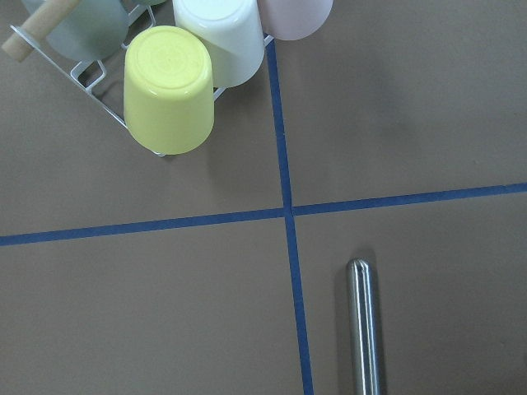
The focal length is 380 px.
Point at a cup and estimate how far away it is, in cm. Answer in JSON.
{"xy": [169, 95], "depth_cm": 25.4}
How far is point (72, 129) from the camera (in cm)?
41.0
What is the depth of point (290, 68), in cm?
41.8
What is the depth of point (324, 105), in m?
0.41
